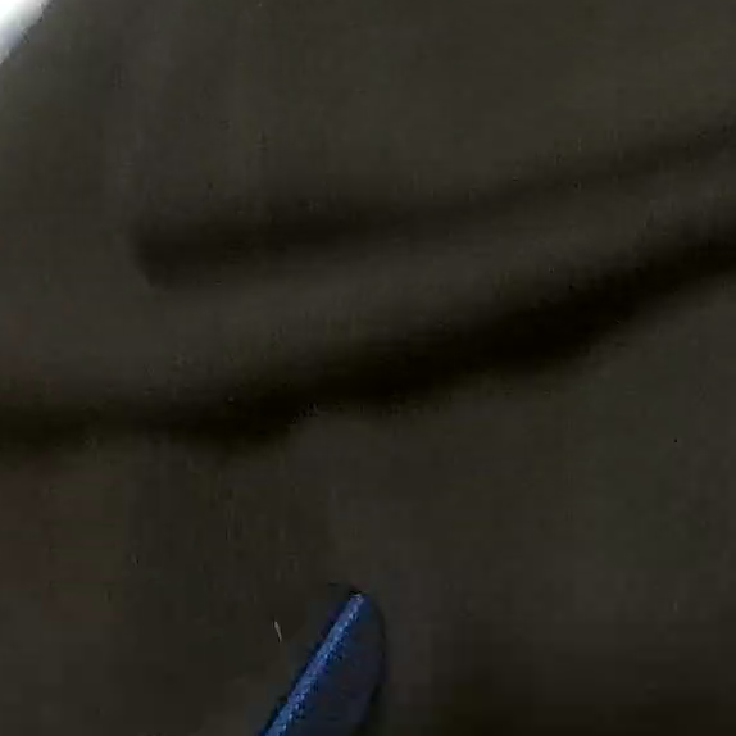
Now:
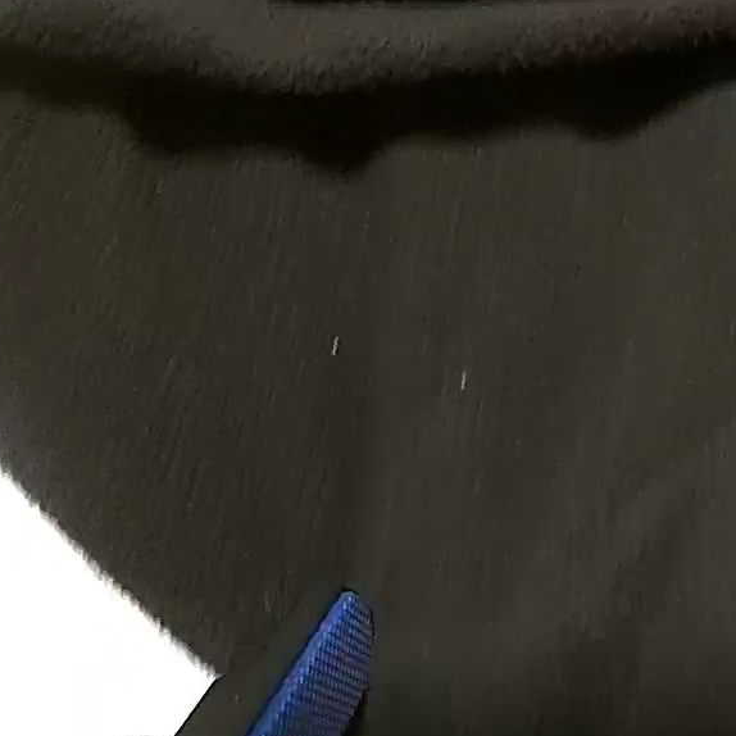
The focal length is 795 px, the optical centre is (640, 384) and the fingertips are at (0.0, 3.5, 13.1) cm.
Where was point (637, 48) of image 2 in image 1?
[562, 286]
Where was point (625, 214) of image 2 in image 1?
[567, 480]
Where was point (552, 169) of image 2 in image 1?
[484, 436]
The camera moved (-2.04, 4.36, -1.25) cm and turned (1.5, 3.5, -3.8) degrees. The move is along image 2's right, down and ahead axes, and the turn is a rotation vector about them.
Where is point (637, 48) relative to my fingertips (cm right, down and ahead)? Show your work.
Same point in image 1: (562, 286)
Lens distortion: too large to triangulate
Depth ≈ 12.0 cm
Right of the camera ≈ 0.0 cm
Down from the camera ≈ -5.4 cm
Offset = (right, down, depth) − fingertips = (0.0, -5.4, 12.0) − (0.0, 3.5, 13.1) = (0.0, -8.9, -1.1) cm
Between the fingers? no
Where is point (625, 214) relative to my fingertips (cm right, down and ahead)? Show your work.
Same point in image 1: (567, 480)
Lens distortion: small
With the camera's turn undone = (567, 480) rotated by (-1.5, -3.5, 3.8) degrees = (510, 495)
Parallax in y = 495 − 214 = 281 px
Pixels from centre = 495 − 384 = 111 px
Depth = (focal length × move down − pixels from centre × move ahead) / parallax = (795 × 4.36 − 111 × (-1.25)) / 281 = (3466.2 − (-138.75)) / 281 = 3604.95 / 281 = 12.8 cm
Right of the camera = (x − centre x) × depth / focal length = (625 − 640) × 12.8 / 795 = -0.2 cm
Down from the camera = (y − centre y) × depth / focal length = (214 − 384) × 12.8 / 795 = -2.7 cm
Offset = (right, down, depth) − fingertips = (-0.2, -2.7, 12.8) − (0.0, 3.5, 13.1) = (-0.2, -6.2, -0.3) cm
Between the fingers? no
